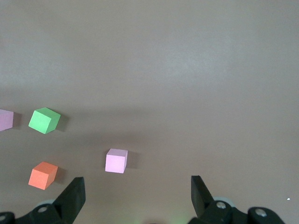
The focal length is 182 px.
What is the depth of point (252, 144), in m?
0.62
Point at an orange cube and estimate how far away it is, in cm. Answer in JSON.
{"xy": [43, 175], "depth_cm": 62.4}
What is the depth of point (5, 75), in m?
0.63
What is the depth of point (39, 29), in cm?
59.4
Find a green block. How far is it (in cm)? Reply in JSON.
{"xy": [44, 120], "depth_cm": 58.9}
